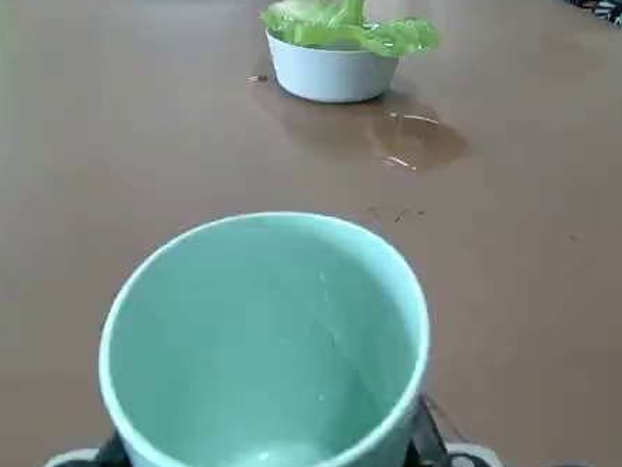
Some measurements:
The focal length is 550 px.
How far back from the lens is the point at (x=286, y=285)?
5.7 inches.
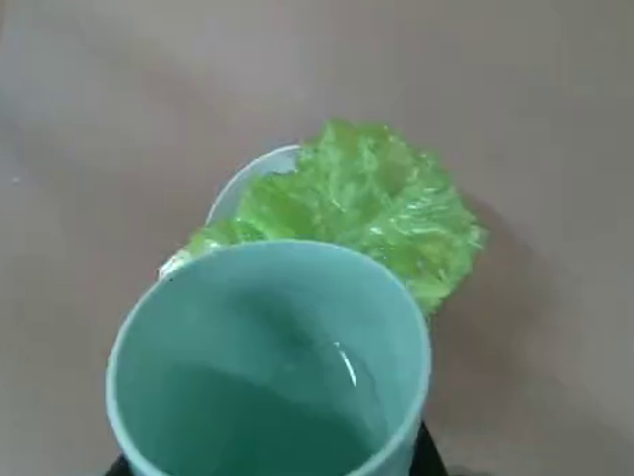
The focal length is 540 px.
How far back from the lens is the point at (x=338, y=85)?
13.3 inches.
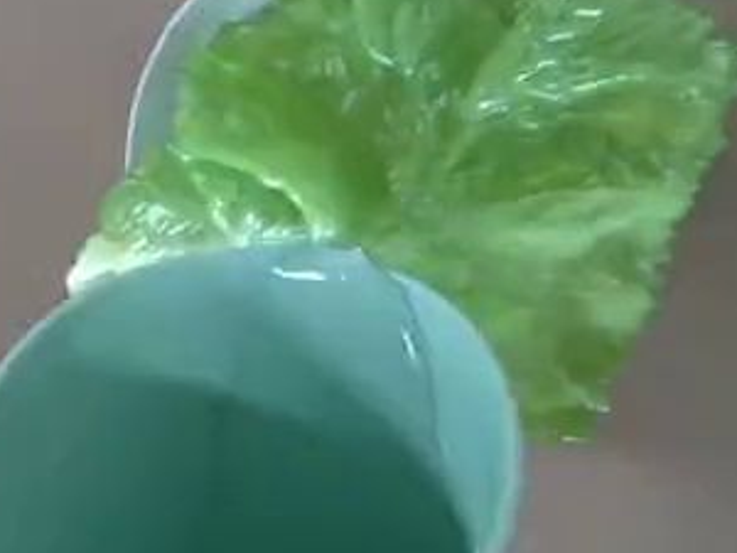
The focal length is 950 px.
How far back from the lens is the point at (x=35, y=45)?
12.6 inches.
